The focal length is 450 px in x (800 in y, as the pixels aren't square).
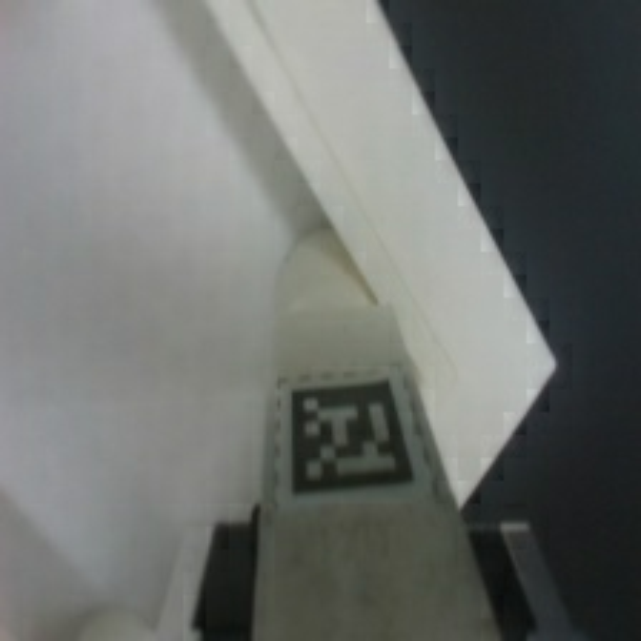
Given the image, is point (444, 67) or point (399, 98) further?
point (444, 67)

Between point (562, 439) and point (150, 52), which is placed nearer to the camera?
point (150, 52)

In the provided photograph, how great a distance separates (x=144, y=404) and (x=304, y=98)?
0.09 meters

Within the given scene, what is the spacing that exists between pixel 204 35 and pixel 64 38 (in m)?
0.04

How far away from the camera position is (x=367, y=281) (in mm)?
119

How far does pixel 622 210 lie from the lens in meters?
0.15

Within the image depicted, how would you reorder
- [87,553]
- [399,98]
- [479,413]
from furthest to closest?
[87,553]
[479,413]
[399,98]

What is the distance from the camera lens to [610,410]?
166 mm

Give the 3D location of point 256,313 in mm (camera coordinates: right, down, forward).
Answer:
(-22, 0, 147)

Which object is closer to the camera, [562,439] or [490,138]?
[490,138]

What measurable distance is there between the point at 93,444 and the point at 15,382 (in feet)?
0.09

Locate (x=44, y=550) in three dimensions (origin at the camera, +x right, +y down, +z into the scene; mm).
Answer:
(-102, 48, 164)

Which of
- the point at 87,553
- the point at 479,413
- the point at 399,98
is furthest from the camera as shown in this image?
the point at 87,553

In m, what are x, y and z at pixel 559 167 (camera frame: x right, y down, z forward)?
(0.074, -0.026, 0.144)

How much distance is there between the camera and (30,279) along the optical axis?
0.14 metres

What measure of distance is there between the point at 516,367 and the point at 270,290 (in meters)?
0.07

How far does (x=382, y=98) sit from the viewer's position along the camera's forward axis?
108 mm

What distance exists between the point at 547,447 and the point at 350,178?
0.10 meters

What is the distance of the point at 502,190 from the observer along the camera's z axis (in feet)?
0.47

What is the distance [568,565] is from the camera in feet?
0.59

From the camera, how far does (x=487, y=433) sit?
131 mm

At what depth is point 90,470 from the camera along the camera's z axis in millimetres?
158

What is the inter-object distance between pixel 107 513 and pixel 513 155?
15.4cm
